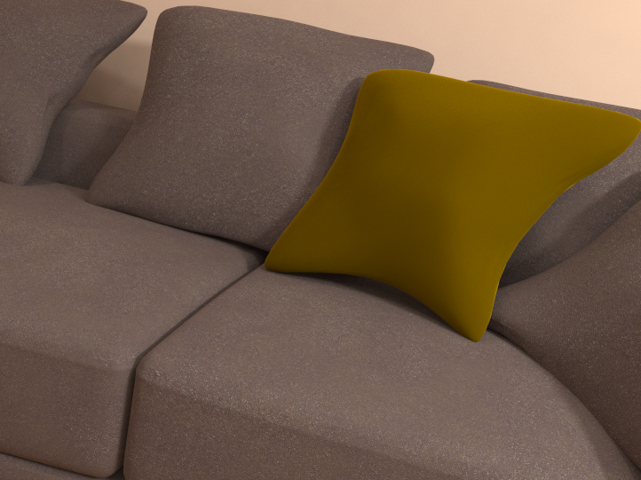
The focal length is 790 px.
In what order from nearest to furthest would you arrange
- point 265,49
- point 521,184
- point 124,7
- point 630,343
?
point 630,343 → point 521,184 → point 265,49 → point 124,7

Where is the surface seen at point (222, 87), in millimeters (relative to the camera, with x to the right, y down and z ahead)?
(-241, -375, 1920)

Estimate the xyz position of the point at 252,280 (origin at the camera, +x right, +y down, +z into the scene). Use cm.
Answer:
(-15, 9, 169)

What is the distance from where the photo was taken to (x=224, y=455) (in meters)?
1.22

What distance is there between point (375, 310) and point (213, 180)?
22.1 inches

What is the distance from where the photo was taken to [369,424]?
117 centimetres

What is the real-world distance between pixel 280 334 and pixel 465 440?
0.38 meters

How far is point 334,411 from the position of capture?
1.18m

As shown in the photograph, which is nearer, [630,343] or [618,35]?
[630,343]

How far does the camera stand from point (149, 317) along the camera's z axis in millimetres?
1375

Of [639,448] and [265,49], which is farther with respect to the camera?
[265,49]

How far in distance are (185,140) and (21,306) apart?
0.72 metres

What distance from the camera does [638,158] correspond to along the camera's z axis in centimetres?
171

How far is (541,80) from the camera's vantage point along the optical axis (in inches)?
94.0

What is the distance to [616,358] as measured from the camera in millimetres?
1294

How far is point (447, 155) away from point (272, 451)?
2.27ft

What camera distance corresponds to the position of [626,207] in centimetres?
169

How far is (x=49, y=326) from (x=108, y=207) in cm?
78

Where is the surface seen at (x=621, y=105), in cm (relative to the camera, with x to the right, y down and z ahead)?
(89, -40, 235)

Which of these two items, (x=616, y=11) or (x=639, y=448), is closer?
(x=639, y=448)

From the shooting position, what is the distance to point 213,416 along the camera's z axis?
3.97 feet

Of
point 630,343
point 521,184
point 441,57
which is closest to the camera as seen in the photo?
point 630,343

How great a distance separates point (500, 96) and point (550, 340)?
568mm
